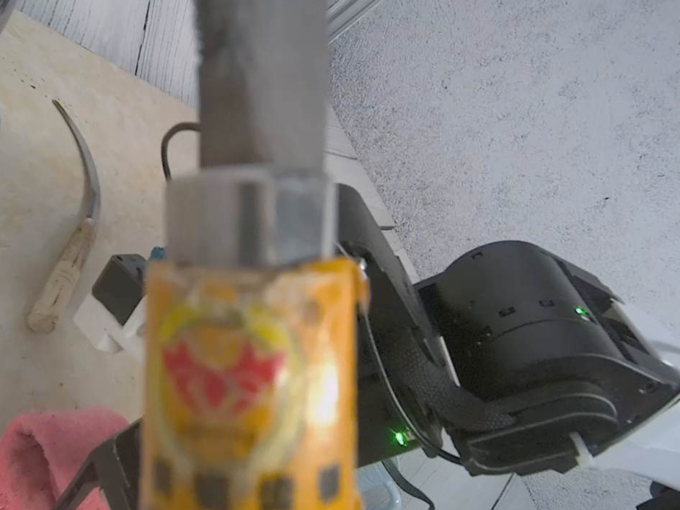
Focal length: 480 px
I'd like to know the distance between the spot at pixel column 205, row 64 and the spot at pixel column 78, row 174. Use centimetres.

49.1 centimetres.

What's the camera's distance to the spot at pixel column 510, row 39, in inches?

30.8 inches.

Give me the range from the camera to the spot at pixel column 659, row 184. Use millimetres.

724 millimetres.

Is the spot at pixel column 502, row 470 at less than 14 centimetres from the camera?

No.

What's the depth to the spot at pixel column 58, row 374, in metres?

0.333 metres.

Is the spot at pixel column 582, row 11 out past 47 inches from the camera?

No.

